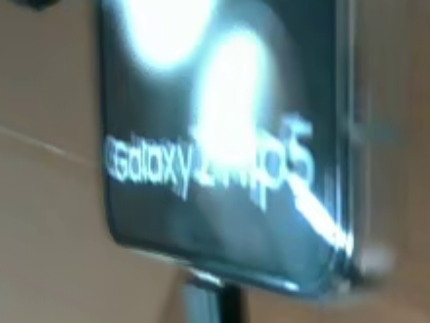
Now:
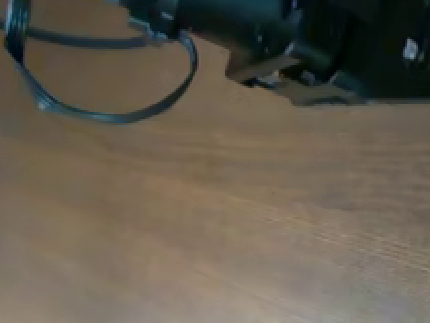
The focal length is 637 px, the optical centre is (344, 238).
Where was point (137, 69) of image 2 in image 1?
hidden
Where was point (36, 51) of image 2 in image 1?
hidden
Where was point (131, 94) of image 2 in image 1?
hidden
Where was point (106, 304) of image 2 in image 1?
out of view
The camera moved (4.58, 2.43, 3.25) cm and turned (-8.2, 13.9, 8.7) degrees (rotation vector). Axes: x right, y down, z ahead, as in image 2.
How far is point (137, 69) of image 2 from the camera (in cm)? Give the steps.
Match in image 1: hidden, so can't triangulate
Depth by eye ≈ 50.7 cm
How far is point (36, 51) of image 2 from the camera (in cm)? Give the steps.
Match in image 1: hidden, so can't triangulate
Depth by eye ≈ 65.5 cm
